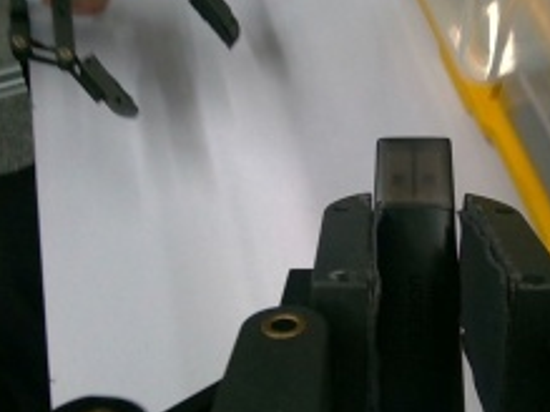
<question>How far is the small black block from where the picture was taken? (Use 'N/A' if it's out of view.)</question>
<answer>Around 8.9 cm.</answer>
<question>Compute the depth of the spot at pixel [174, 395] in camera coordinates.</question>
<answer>Around 32.2 cm.</answer>
